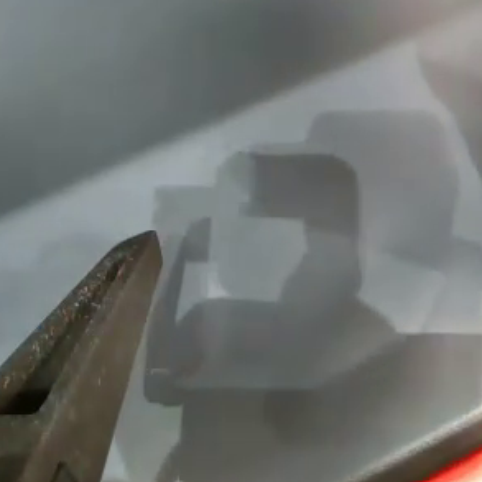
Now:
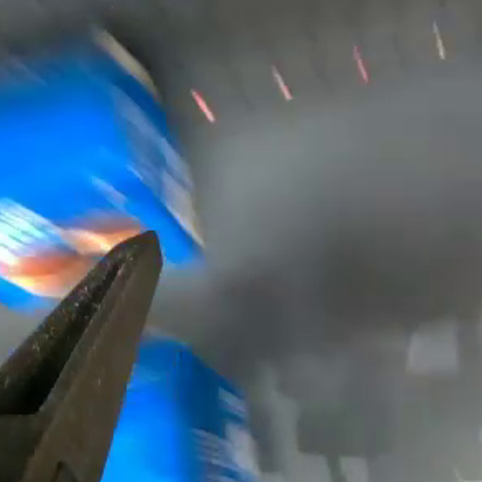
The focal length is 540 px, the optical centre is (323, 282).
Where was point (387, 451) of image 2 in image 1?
hidden
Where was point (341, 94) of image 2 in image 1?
out of view
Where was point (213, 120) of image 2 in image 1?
out of view
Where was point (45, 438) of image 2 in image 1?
on the gripper
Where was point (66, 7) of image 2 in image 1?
out of view
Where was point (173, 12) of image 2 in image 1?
out of view
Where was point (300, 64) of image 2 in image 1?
out of view
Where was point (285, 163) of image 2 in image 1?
out of view
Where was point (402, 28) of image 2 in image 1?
out of view
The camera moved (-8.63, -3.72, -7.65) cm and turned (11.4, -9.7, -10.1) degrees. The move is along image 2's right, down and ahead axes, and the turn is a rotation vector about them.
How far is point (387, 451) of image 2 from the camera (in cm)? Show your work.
Same point in image 1: hidden, so can't triangulate
Depth ≈ 24.0 cm
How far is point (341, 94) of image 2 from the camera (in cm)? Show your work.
Same point in image 1: out of view, so can't triangulate
Depth ≈ 33.0 cm
